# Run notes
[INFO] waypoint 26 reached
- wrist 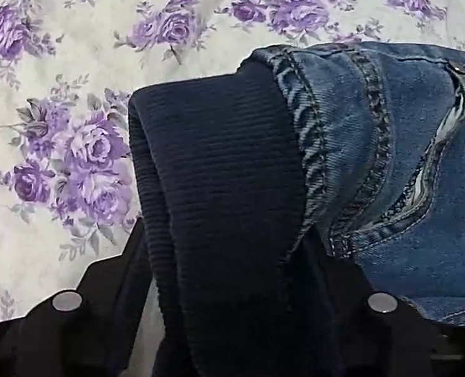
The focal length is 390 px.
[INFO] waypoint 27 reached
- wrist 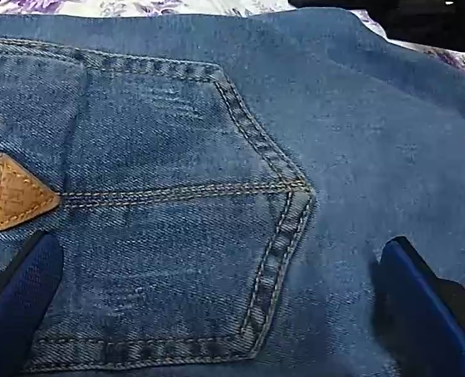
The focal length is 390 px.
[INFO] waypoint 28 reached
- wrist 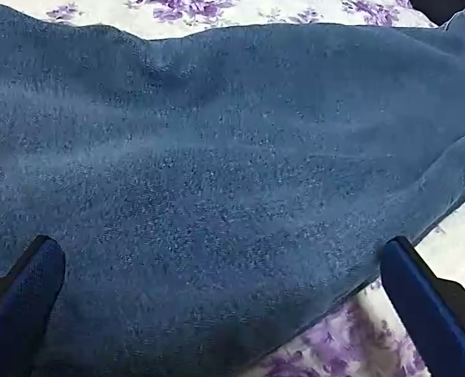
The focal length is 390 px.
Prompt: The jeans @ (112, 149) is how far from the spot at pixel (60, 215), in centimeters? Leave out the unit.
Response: 2.8

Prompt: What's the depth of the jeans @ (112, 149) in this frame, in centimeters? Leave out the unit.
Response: 12.0

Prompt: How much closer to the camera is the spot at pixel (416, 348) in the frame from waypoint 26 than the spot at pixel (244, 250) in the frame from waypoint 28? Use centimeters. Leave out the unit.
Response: 5.0

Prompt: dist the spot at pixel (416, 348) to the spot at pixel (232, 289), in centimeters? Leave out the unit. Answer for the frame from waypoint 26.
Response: 4.9

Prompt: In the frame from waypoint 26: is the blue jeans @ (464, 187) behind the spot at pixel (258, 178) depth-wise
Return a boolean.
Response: true

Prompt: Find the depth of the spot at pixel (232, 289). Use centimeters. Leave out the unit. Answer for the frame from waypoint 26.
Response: 9.8

